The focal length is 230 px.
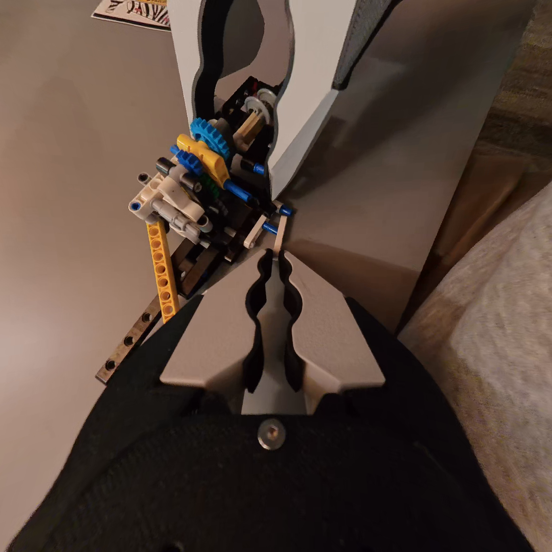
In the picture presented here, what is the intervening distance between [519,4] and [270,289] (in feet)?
0.928

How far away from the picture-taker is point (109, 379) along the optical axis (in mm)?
127

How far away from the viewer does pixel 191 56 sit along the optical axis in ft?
0.357

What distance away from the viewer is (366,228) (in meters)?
0.152

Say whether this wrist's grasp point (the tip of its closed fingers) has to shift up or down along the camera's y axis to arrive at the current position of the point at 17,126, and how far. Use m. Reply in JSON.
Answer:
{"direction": "up", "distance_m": 0.127}

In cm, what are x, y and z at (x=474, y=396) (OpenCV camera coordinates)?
(7.5, 4.5, 8.7)

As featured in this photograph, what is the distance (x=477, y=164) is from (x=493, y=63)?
3.25 inches

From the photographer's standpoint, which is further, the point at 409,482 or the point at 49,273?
the point at 49,273

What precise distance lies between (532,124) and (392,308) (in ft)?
4.313

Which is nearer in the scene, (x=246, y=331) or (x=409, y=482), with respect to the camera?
(x=409, y=482)

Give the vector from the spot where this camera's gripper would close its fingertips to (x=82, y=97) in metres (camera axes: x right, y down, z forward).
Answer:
(-0.180, -0.152, 0.063)

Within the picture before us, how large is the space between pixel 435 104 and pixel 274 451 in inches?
8.96

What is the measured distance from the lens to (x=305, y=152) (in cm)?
11.6

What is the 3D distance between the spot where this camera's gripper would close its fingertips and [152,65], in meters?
0.220

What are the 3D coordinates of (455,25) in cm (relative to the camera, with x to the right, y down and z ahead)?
(13.7, -19.2, 17.7)

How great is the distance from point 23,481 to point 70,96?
308mm

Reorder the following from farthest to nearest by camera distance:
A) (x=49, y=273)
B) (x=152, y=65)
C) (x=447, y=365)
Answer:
(x=152, y=65)
(x=49, y=273)
(x=447, y=365)

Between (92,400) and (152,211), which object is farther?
(92,400)

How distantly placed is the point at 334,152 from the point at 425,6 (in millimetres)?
149

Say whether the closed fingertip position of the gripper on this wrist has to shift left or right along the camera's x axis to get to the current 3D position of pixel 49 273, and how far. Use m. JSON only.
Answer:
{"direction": "left", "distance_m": 0.174}

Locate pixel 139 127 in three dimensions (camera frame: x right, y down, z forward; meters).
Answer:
(-0.117, -0.127, 0.198)

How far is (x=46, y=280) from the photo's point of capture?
0.176m

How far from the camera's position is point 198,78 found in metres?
0.113

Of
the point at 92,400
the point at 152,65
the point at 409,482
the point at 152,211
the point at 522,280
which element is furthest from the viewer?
the point at 152,65

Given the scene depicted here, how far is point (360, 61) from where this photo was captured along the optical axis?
0.182 metres

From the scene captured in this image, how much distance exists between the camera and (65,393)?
0.154 metres

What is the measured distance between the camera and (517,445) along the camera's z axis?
74 mm
